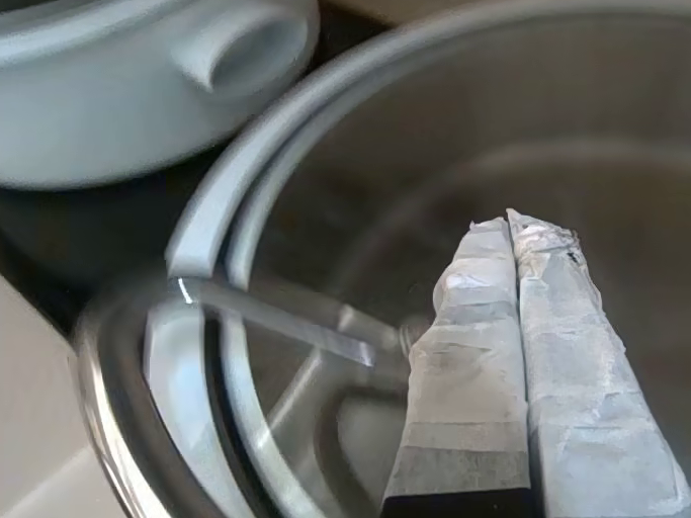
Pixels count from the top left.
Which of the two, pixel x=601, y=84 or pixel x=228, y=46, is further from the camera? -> Pixel x=228, y=46
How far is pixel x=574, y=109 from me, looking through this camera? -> 333 mm
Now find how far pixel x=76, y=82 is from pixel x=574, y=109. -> 291 mm
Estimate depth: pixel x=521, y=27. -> 331 mm
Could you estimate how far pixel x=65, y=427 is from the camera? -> 360 mm
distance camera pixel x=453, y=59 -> 327 mm
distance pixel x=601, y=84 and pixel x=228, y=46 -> 221 mm
